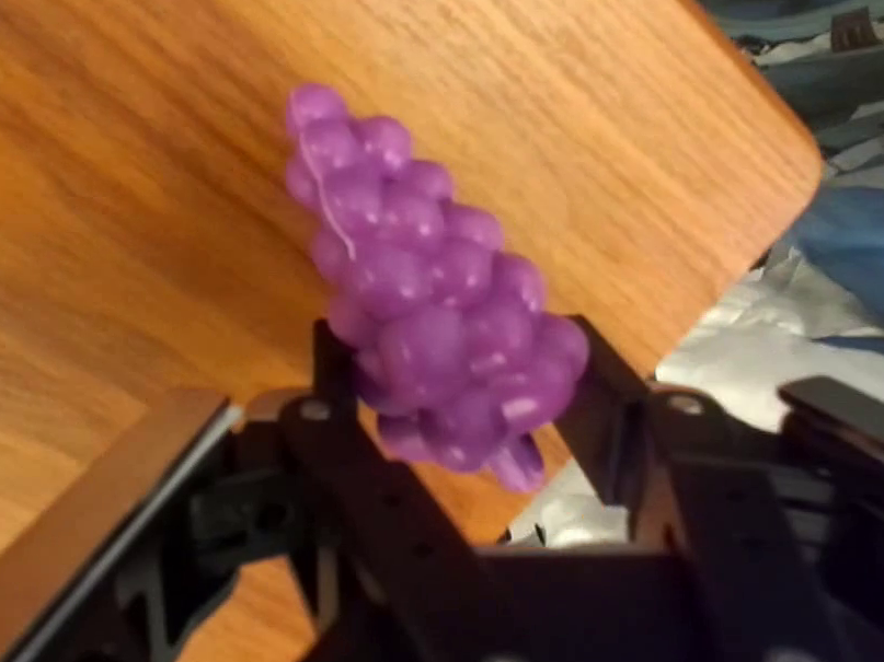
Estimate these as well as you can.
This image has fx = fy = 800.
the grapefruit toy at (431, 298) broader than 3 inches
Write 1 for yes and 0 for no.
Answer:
0
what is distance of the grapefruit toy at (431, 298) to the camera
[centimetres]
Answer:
14.4 centimetres
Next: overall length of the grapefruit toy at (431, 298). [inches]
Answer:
3.1 inches
